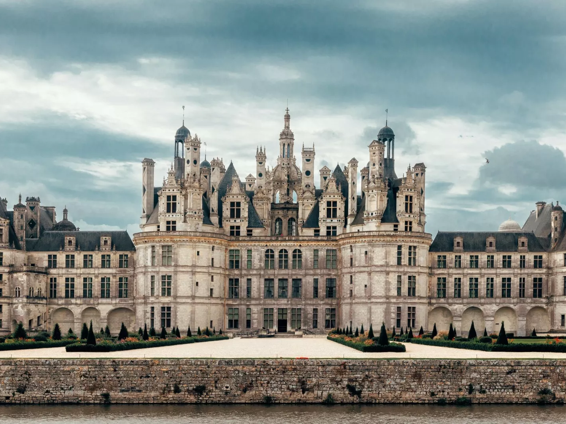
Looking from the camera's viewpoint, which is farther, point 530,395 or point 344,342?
point 344,342

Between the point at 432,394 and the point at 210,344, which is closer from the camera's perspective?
the point at 432,394

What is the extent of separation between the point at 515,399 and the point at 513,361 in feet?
6.87

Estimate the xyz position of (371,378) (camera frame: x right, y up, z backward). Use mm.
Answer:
(5037, -9457, -55475)

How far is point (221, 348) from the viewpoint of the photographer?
70648mm

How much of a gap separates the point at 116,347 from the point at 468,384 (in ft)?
77.6

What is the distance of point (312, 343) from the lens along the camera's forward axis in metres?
79.4

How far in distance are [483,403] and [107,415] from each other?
68.2ft

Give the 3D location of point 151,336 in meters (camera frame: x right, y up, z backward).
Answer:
(-10.72, -10.16, -79.99)

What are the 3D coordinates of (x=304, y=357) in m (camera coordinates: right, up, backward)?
(1.23, -8.53, -57.24)

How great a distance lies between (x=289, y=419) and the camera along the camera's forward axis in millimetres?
50530

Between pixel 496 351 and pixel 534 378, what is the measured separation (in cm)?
747

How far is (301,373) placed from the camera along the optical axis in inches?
2185

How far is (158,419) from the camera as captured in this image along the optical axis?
50.8 m

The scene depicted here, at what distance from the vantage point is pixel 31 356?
2370 inches

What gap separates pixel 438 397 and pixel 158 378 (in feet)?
52.0

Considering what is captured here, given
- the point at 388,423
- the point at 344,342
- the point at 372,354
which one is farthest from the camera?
the point at 344,342

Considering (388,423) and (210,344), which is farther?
(210,344)

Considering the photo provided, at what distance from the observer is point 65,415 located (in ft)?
171

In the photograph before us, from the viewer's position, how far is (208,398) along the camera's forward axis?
55.2m

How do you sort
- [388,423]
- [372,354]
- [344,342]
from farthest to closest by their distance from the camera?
[344,342] > [372,354] > [388,423]

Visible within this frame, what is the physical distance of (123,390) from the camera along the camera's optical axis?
183 feet

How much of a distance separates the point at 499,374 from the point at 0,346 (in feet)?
111
